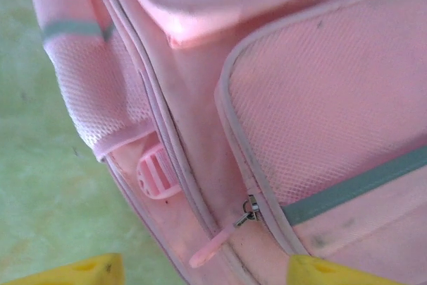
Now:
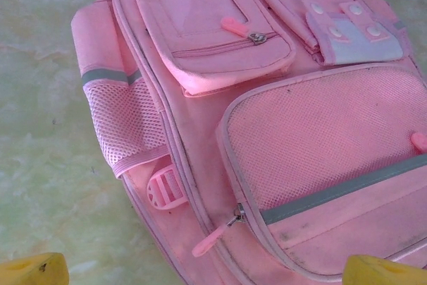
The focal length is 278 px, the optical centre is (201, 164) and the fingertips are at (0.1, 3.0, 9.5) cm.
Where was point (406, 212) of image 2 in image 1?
out of view
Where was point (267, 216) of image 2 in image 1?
[292, 214]
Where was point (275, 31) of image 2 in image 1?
out of view
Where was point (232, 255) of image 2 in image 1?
[244, 263]
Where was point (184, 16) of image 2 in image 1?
out of view
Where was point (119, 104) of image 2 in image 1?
[93, 68]
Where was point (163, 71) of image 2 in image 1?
[140, 14]
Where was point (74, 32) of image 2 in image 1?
out of view
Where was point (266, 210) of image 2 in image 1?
[290, 204]
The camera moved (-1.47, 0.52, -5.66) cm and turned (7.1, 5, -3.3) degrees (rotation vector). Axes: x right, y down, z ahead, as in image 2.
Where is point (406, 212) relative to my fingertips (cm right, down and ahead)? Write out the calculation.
Same point in image 1: out of view, so can't triangulate
Depth by eye: about 21.3 cm
Right of the camera: about 15.9 cm
Down from the camera: about 3.7 cm
From the fingertips = (right, down, depth) - fingertips = (15.9, 3.7, 21.3) - (0.1, 3.0, 9.5) = (15.8, 0.7, 11.8) cm
If I closed now, would that point be between the fingertips? no
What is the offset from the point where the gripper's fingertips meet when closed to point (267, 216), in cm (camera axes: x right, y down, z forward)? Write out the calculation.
Same point in image 1: (292, 214)
Lens distortion: small
Without the rotation = (292, 214) rotated by (-7.1, -5, 3.3) degrees = (264, 253)
Disparity in y = 253 - 216 = 37 px
Pixels from centre = 253 - 164 = 89 px
Depth = (focal length * move down - pixels from centre * move ahead) / disparity = (278 * 0.52 - 89 * (-5.66)) / 37 = (144.56 - (-503.74)) / 37 = 648.3 / 37 = 17.5 cm
Right of the camera = (x - centre x) * depth / focal length = (267 - 201) * 17.5 / 278 = 4.2 cm
Down from the camera = (y - centre y) * depth / focal length = (216 - 164) * 17.5 / 278 = 3.3 cm
From the fingertips = (right, down, depth) - fingertips = (4.2, 3.3, 17.5) - (0.1, 3.0, 9.5) = (4.1, 0.3, 8.0) cm
If I closed now, would that point be between the fingertips? no
